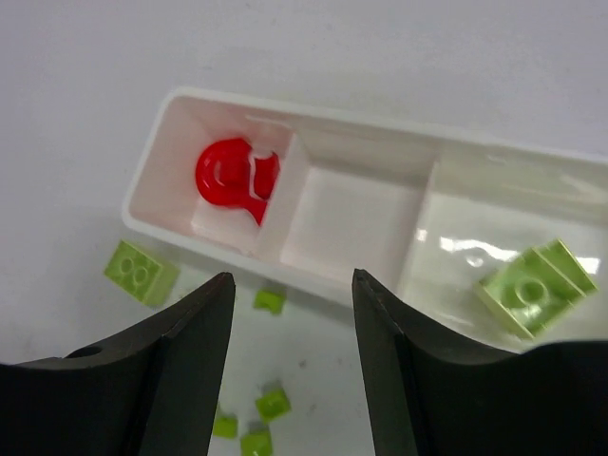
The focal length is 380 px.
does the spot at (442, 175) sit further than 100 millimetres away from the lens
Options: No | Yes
Yes

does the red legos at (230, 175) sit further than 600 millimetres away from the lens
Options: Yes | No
No

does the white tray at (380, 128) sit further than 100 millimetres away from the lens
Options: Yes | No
Yes

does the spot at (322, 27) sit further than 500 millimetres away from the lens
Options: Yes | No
No

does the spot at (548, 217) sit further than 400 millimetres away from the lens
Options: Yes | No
No

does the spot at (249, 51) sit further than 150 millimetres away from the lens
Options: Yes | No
Yes

